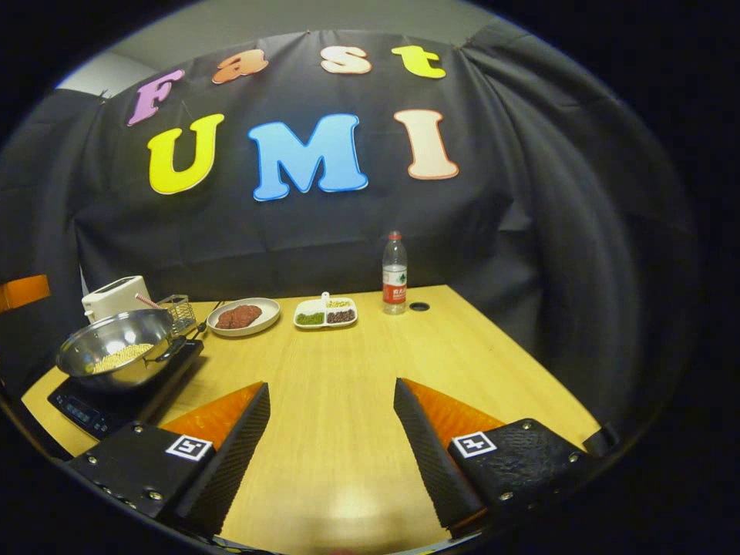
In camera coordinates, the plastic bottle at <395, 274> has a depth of 23.4 inches.
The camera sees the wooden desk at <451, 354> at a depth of 17.2 inches.
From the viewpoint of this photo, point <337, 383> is 14.7 inches away.
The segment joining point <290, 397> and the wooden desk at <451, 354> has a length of 11.9 inches.
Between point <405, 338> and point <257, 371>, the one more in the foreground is point <257, 371>.
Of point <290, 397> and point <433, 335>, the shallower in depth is point <290, 397>.
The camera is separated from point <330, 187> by 26.5 inches.
